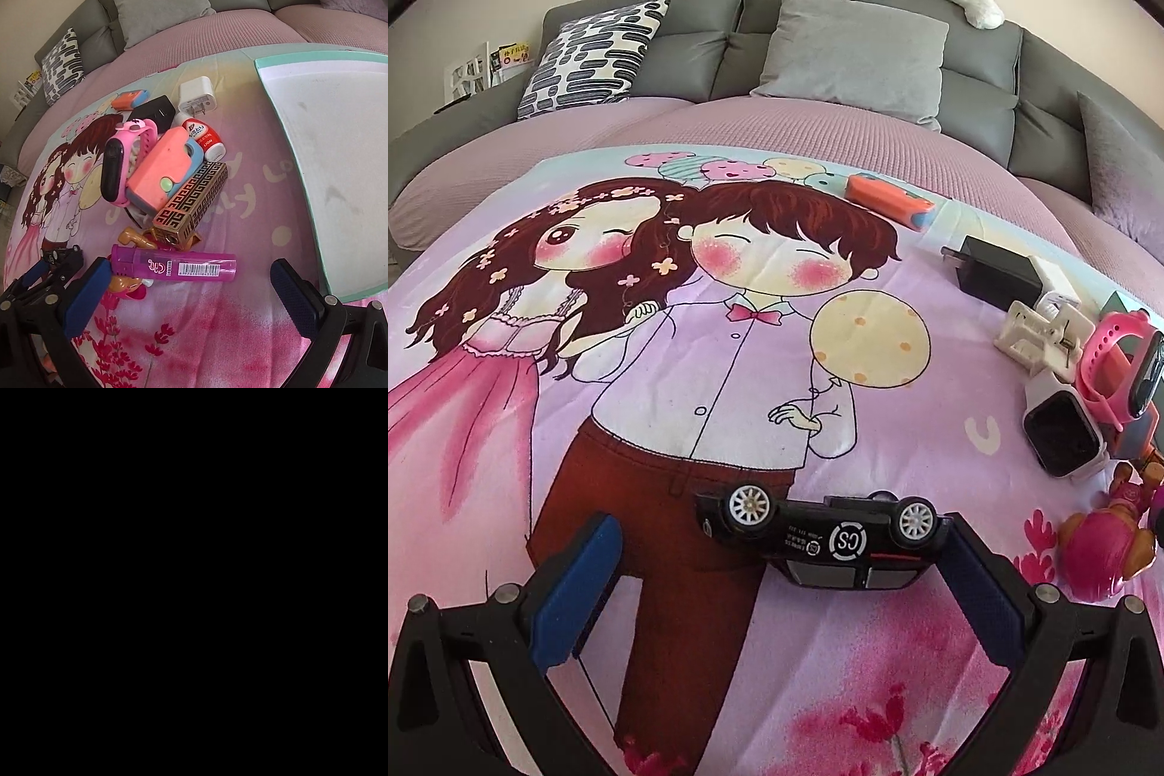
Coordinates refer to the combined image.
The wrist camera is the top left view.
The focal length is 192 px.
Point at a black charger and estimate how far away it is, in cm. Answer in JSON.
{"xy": [154, 112], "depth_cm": 19.1}
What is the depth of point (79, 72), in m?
0.736
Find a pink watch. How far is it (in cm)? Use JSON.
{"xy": [117, 167], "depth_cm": 11.4}
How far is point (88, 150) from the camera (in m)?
0.276
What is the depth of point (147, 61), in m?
0.388
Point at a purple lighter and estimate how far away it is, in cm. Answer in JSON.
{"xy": [173, 264], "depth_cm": 11.2}
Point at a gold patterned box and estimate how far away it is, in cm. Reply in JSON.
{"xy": [191, 206], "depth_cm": 11.9}
